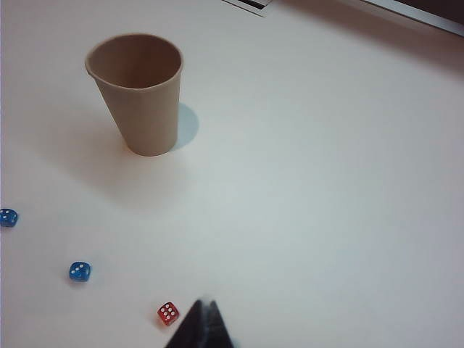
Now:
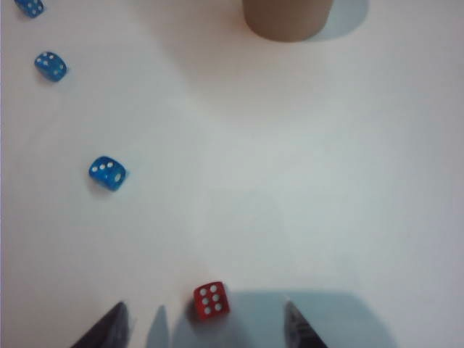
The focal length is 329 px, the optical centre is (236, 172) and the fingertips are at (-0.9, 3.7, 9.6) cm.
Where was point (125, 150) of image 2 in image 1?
[84, 252]
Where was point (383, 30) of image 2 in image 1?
[212, 132]
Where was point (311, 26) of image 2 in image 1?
[169, 140]
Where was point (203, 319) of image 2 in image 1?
[166, 323]
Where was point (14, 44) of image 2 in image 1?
out of view
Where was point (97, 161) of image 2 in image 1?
[72, 266]
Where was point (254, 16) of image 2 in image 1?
[134, 145]
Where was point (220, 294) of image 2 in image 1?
[171, 307]
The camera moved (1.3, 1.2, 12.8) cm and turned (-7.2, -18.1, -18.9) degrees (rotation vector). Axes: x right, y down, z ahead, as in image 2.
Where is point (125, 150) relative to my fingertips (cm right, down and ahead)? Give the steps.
Match in image 1: (84, 252)
Lens distortion: small
With the camera's turn undone = (84, 252) rotated by (7.2, 18.1, 18.9) degrees = (188, 173)
Shift in x = 188 - 125 = 63 px
Pixels from centre = 188 - 236 = -48 px
Depth = (focal length * move right - pixels from centre * move ahead) / shift = (329 * 1.3 - (-48) * 12.8) / 63 = (427.7 - (-614.4)) / 63 = 1042.1 / 63 = 16.5 cm
Right of the camera = (x - centre x) * depth / focal length = (125 - 236) * 16.5 / 329 = -5.6 cm
Down from the camera = (y - centre y) * depth / focal length = (150 - 172) * 16.5 / 329 = -1.1 cm
Offset = (right, down, depth) - fingertips = (-5.6, -1.1, 16.5) - (-0.9, 3.7, 9.6) = (-4.7, -4.8, 6.9) cm
Would closing now pinch that exact spot? no
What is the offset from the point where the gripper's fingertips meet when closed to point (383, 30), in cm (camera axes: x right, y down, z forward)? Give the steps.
Match in image 1: (212, 132)
Lens distortion: small
With the camera's turn undone = (212, 132) rotated by (7.2, 18.1, 18.9) degrees = (339, 99)
Shift in y = 99 - 30 = 69 px
Pixels from centre = 99 - 172 = -73 px
Depth = (focal length * move down - pixels from centre * move ahead) / shift = (329 * 1.2 - (-73) * 12.8) / 69 = (394.8 - (-934.4)) / 69 = 1329.2 / 69 = 19.3 cm
Right of the camera = (x - centre x) * depth / focal length = (383 - 236) * 19.3 / 329 = 8.6 cm
Down from the camera = (y - centre y) * depth / focal length = (30 - 172) * 19.3 / 329 = -8.3 cm
Offset = (right, down, depth) - fingertips = (8.6, -8.3, 19.3) - (-0.9, 3.7, 9.6) = (9.5, -12.0, 9.7) cm
Would closing now pinch that exact spot? no
